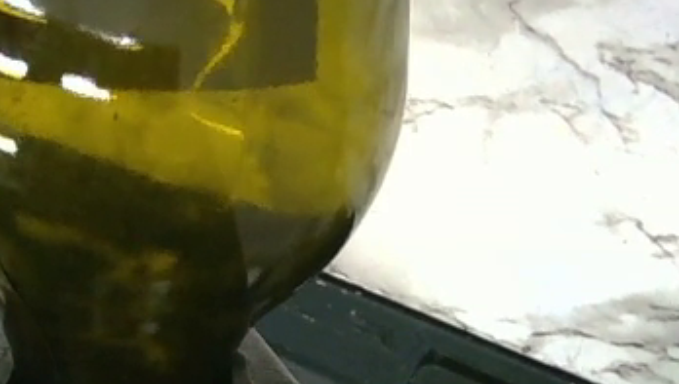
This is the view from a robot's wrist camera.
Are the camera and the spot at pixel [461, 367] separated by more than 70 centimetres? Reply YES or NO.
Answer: NO
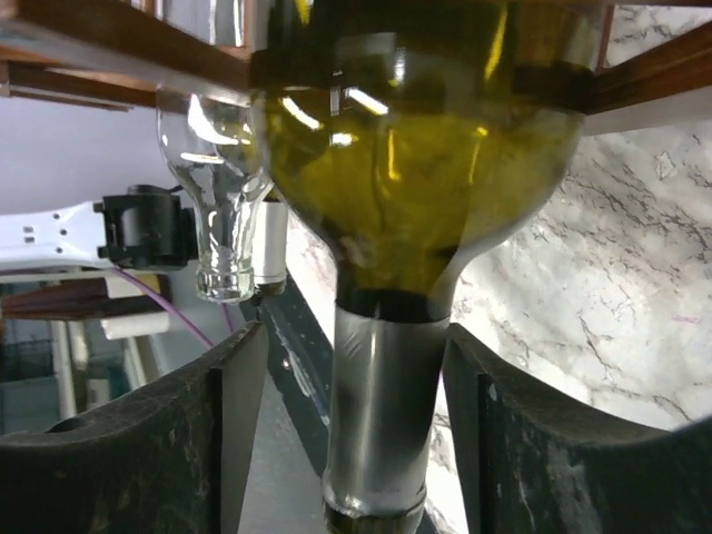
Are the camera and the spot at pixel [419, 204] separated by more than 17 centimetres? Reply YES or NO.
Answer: NO
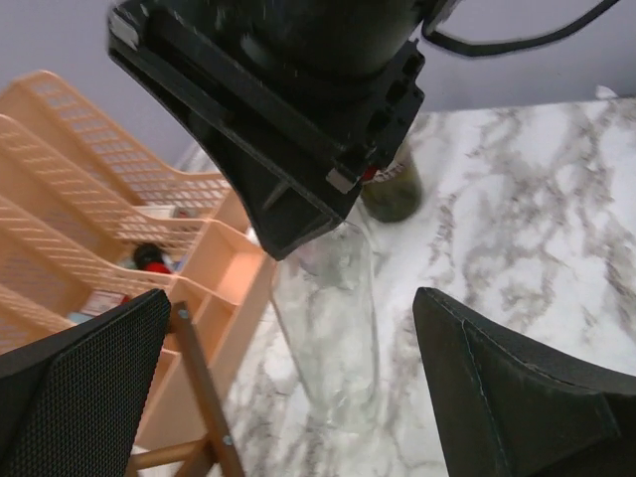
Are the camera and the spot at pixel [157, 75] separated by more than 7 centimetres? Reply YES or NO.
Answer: YES
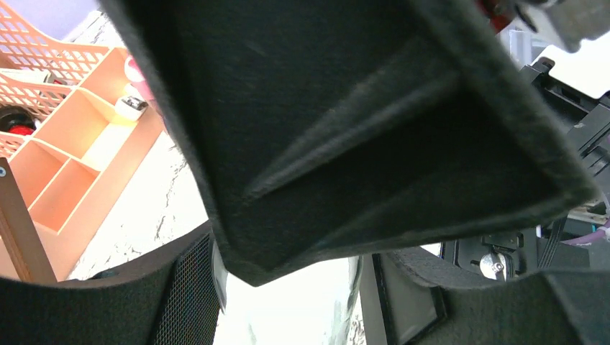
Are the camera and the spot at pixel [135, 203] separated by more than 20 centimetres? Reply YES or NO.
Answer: YES
